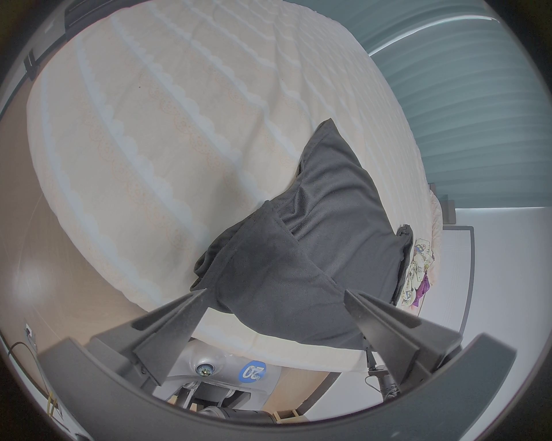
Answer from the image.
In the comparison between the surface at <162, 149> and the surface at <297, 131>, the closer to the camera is the surface at <162, 149>.
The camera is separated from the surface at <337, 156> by 22.6cm.
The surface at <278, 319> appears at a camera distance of 17.3cm.
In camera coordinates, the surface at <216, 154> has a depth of 14.5cm.
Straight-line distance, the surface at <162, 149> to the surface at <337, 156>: 24.4cm.
